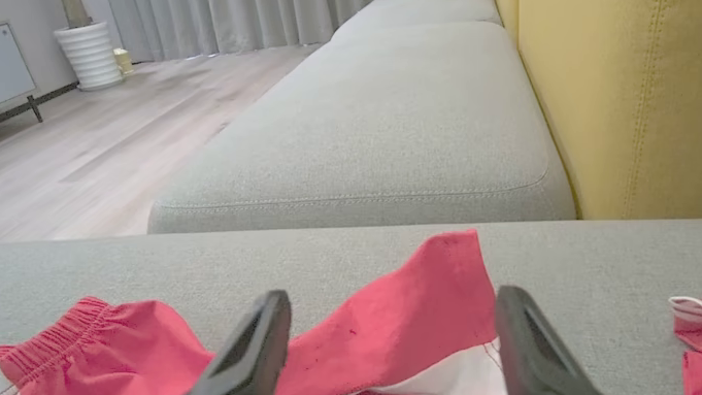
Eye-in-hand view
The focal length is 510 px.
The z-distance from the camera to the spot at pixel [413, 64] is 1022 millimetres.
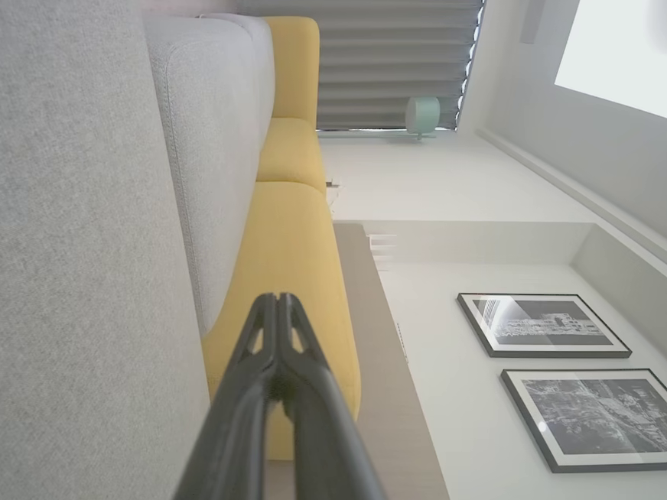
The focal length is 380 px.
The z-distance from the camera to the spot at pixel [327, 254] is 1239 millimetres.
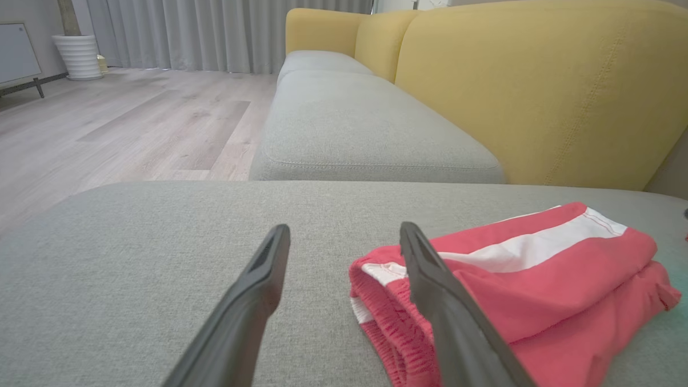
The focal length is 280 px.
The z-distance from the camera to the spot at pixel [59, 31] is 2402 millimetres.
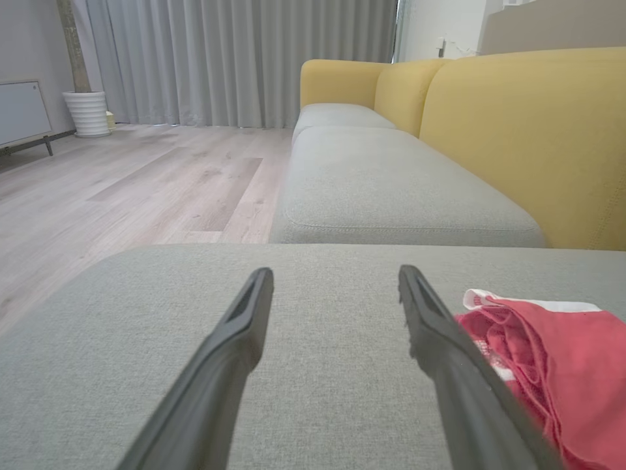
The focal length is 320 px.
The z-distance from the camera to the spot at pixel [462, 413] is 60 millimetres.
